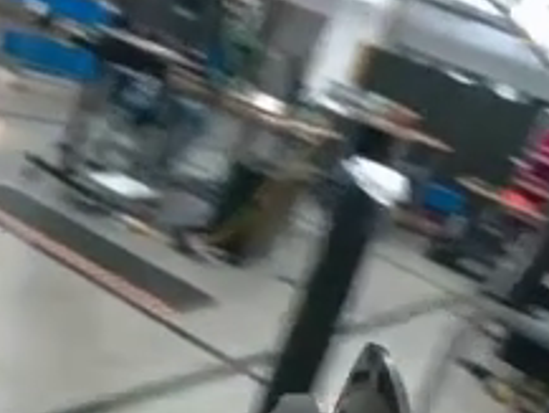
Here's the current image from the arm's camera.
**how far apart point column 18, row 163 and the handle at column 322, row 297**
3.28 metres.

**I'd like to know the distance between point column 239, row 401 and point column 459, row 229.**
2.94 metres.

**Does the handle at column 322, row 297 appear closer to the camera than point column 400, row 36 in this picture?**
Yes.

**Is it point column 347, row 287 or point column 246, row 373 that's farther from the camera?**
Point column 246, row 373.

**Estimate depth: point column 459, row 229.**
5.47 metres.

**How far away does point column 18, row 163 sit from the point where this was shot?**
4.84 metres.

